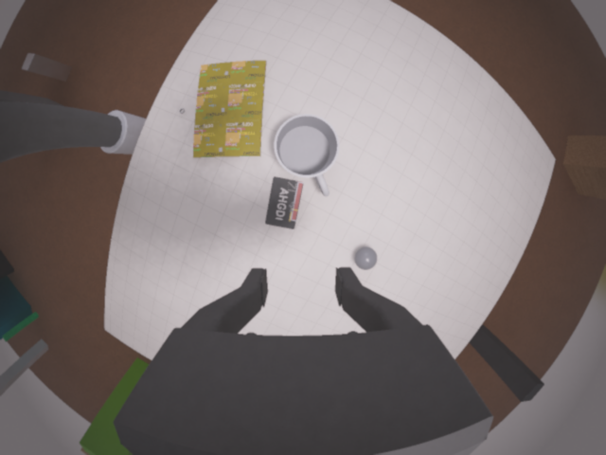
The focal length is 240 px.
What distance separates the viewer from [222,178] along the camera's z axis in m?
0.399

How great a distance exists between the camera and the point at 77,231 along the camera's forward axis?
1.064 meters

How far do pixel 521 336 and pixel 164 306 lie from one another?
272.0cm

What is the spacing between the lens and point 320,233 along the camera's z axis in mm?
428

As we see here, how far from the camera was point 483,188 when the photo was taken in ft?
1.367

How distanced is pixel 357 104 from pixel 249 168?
223mm

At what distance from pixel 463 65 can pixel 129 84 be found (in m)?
1.477

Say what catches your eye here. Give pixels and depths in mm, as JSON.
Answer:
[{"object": "card", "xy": [284, 203], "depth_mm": 412}, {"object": "book", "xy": [229, 109], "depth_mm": 363}, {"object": "ball", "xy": [365, 258], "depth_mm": 398}, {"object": "mug", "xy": [307, 147], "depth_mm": 389}]

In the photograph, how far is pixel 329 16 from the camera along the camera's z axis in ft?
1.088

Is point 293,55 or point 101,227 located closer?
point 293,55

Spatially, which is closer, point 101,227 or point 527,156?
point 527,156

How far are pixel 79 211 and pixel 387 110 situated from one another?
1.714 m

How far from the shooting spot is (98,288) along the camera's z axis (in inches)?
45.52

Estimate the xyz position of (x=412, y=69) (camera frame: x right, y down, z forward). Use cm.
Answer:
(21.4, -30.8, 36.0)

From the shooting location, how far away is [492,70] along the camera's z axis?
3.008ft

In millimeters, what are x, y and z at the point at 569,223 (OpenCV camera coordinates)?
(2423, -39, 1174)

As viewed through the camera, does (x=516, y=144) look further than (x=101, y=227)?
No

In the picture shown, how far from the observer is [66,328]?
124.8cm
